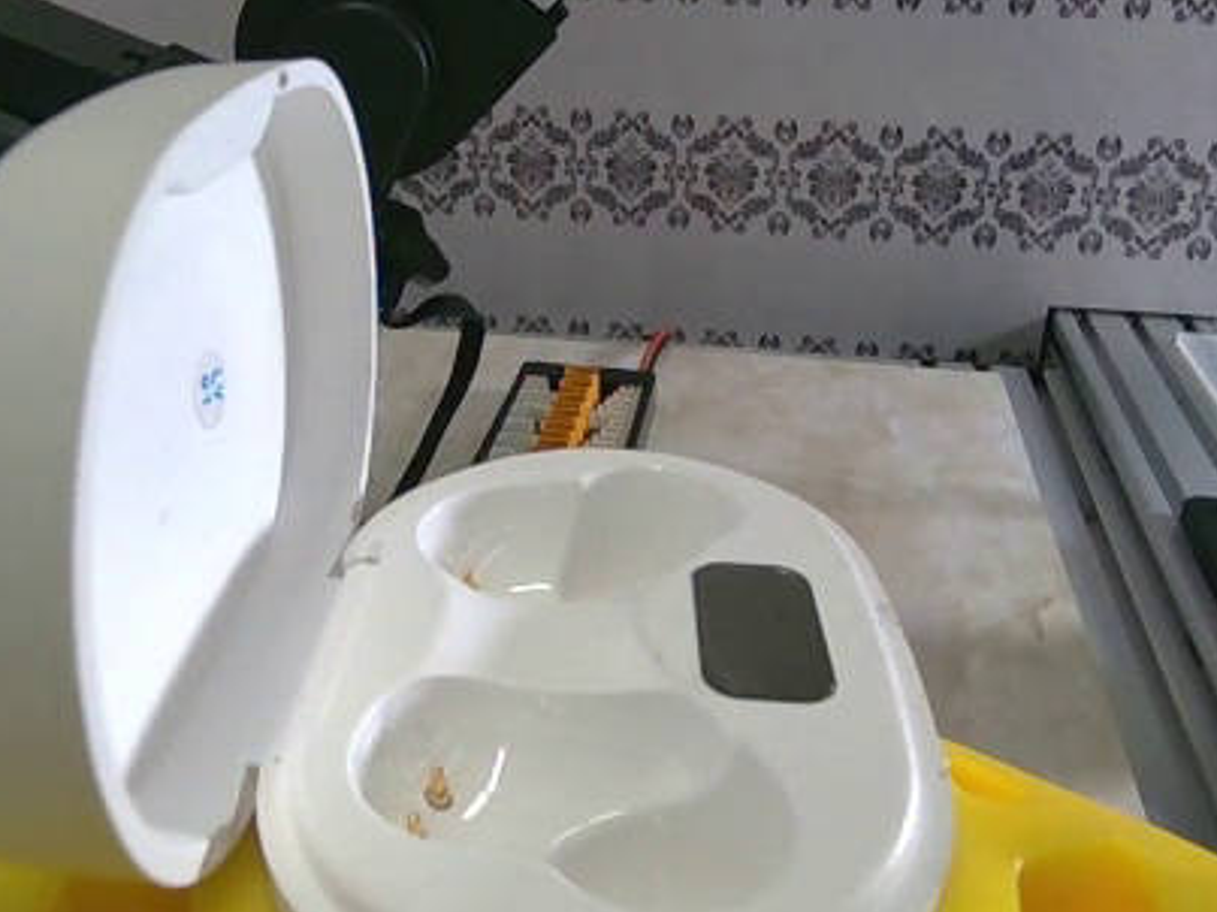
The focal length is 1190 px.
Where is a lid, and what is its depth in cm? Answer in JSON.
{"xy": [52, 596], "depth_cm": 4.6}
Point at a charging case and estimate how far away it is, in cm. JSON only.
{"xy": [569, 732], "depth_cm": 6.8}
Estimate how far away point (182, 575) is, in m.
0.078
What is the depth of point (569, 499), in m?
0.098
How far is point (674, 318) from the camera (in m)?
0.740
